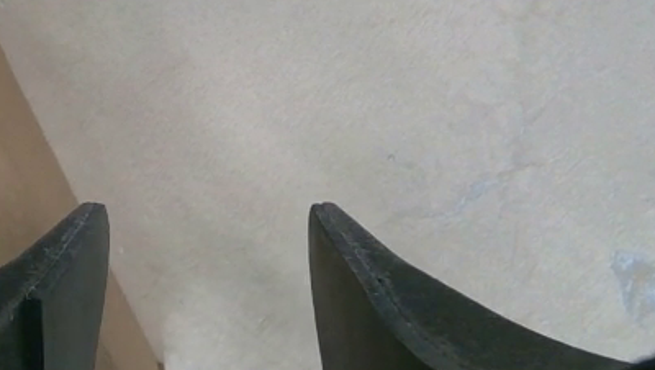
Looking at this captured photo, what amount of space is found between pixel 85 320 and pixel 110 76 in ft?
0.482

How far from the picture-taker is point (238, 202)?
263 millimetres

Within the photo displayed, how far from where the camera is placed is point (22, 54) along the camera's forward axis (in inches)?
9.22

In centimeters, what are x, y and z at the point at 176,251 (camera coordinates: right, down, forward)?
(-5.7, 2.5, 26.1)

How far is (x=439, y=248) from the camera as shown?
286 mm

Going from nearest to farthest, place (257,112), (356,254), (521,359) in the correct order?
(521,359) → (356,254) → (257,112)

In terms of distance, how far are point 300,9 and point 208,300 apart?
0.113 metres

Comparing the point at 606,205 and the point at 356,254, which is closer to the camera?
the point at 356,254

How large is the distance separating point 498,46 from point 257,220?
11.1cm

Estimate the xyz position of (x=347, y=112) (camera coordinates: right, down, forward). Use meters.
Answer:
(0.007, -0.027, 0.267)

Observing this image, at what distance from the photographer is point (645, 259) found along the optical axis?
309 millimetres

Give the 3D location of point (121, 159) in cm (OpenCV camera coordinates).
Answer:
(-7.4, -0.9, 25.0)

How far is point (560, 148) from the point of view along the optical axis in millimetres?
290

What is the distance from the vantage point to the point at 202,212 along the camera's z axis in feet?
0.855

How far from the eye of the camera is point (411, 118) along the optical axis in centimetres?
27.3

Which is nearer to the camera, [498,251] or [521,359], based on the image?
[521,359]

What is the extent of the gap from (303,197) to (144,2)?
92 millimetres

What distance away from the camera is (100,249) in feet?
0.422

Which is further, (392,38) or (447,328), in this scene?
(392,38)

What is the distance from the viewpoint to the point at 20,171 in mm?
161

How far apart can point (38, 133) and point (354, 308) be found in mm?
164

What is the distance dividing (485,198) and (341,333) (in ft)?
0.605

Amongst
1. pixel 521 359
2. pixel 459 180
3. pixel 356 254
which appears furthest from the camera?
pixel 459 180
